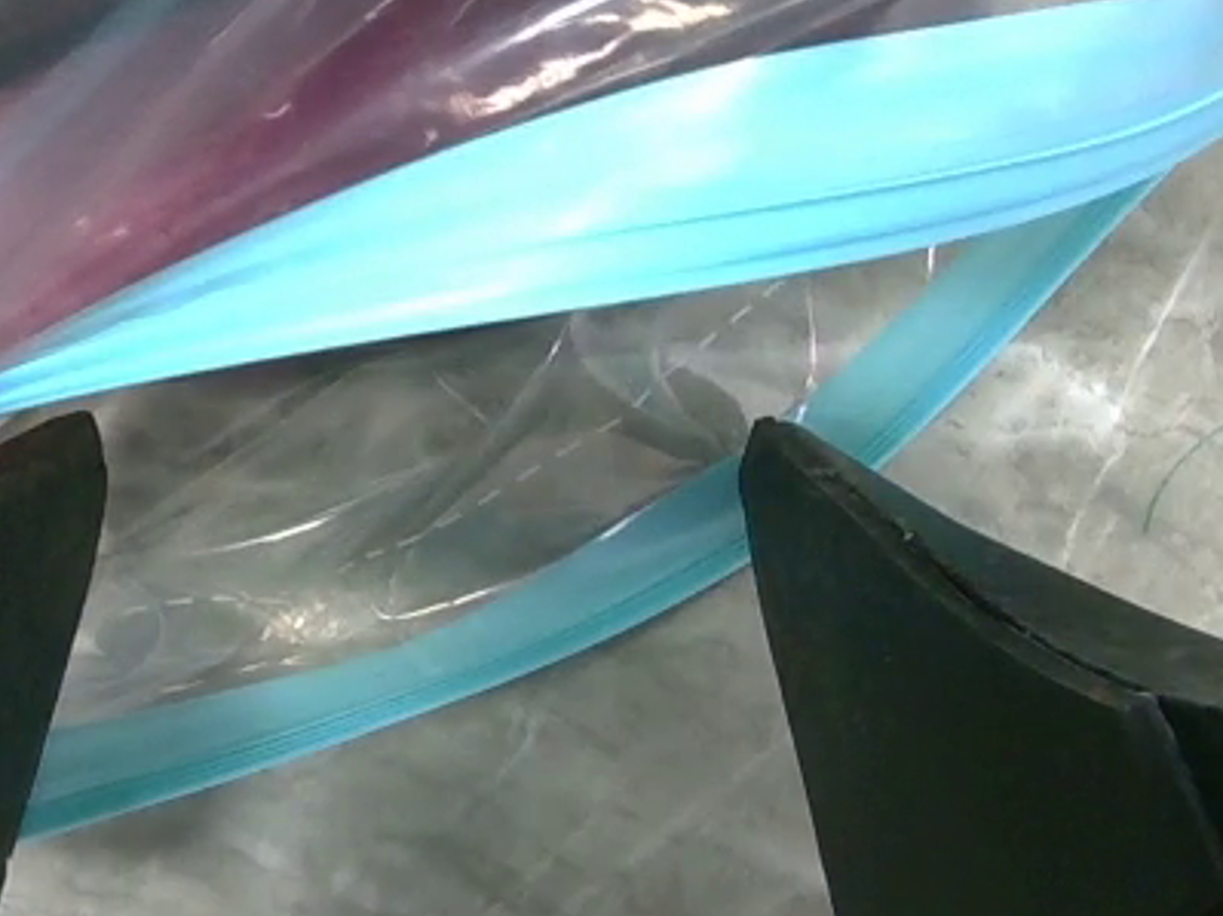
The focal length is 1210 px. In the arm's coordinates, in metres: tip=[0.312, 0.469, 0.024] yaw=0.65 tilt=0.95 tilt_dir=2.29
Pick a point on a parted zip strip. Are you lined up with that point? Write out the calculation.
Parted zip strip: at (620, 191)
Where the gripper would land if lowered straight down: (427, 449)
Offset right in the image ≈ 0.025 m
Offset up in the image ≈ 0.029 m
Image right, in the arm's axes = (cos(yaw), sin(yaw)) = (cos(0.65), sin(0.65)) = (0.796, 0.605)
Image up, in the arm's axes = (-sin(yaw), cos(yaw)) = (-0.605, 0.796)
Move = offset right · image right + offset up · image up = 0.025 · (0.796, 0.605) + 0.029 · (-0.605, 0.796) = (0.002, 0.038) m
New position = tip + move = (0.312, 0.469) + (0.002, 0.038) = (0.314, 0.507) m
Length of the move = √(0.002² + 0.038²) = 0.038 m
Lined up (within 0.02 m)? 0.038 ≥ 0.02, so no
